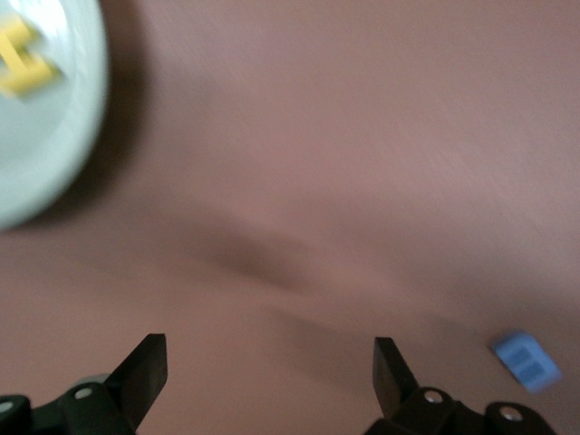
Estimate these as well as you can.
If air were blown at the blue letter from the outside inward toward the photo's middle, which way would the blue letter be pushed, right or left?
left
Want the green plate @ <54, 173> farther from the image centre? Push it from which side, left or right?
right
